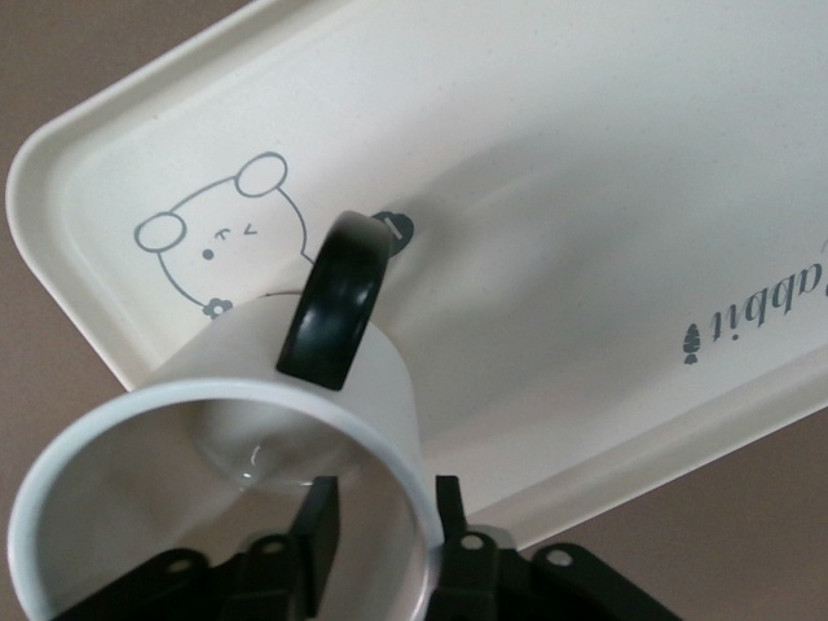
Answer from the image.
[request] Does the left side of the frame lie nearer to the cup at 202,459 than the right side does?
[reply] yes
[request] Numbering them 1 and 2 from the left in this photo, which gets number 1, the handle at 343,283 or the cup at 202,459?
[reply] the cup
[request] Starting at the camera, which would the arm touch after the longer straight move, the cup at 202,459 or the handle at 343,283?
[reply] the cup
